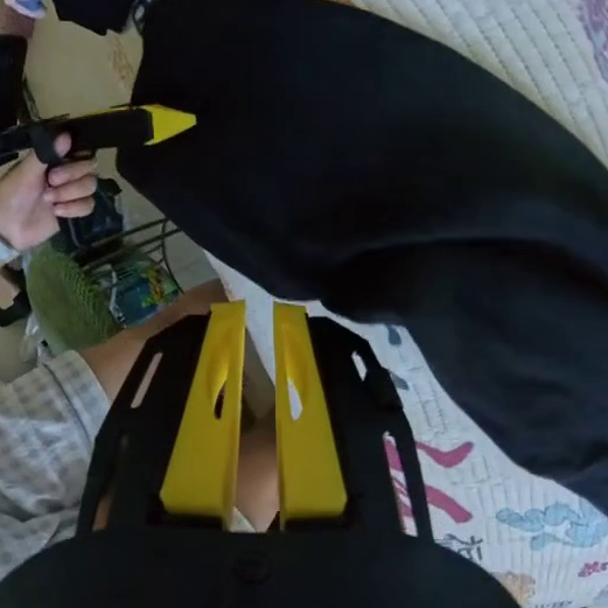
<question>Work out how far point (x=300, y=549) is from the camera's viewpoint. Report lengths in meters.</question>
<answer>About 0.046 meters.</answer>
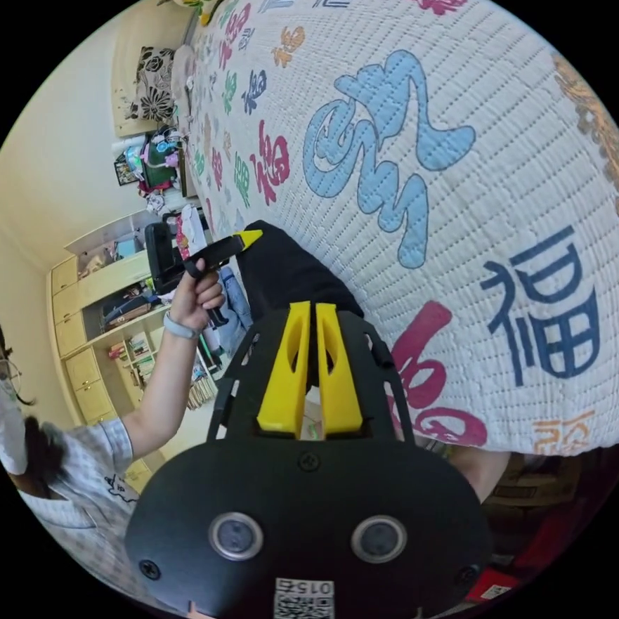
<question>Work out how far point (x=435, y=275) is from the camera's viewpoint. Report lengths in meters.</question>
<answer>About 0.114 meters.</answer>
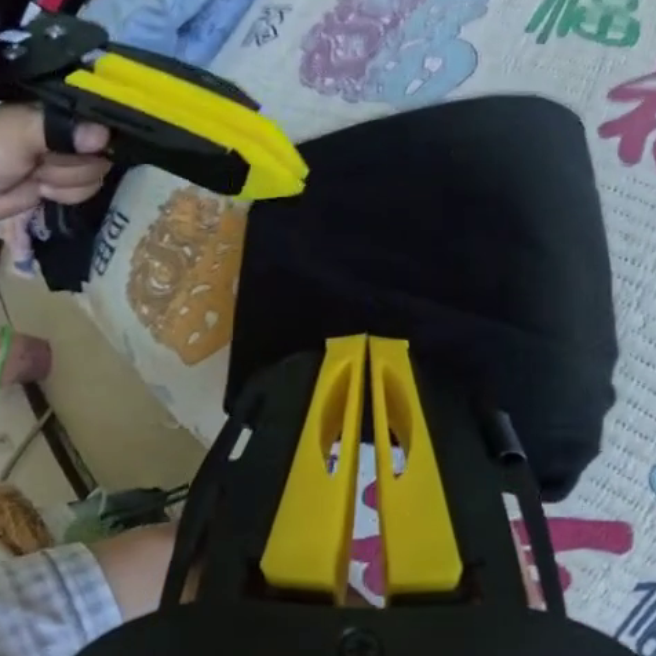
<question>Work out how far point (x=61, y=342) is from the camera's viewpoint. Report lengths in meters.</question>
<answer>About 1.538 meters.</answer>
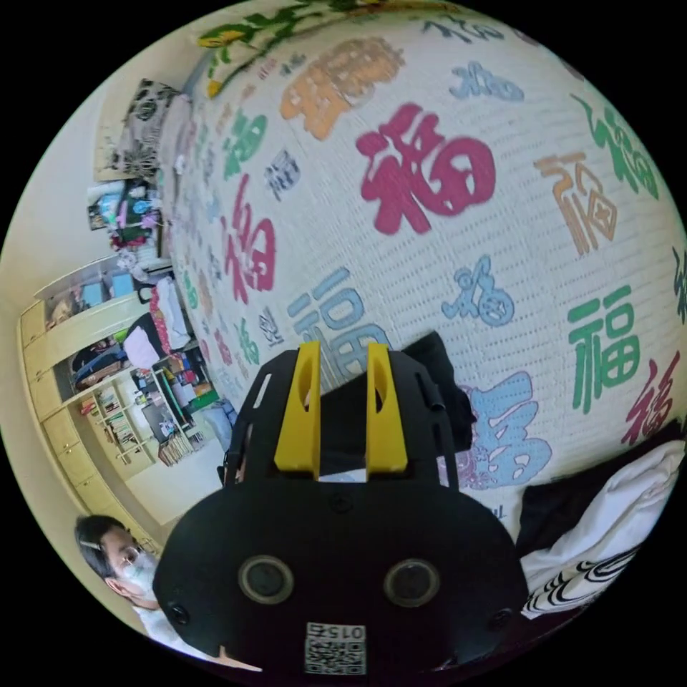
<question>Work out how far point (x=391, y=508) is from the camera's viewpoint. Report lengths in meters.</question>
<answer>About 0.043 meters.</answer>
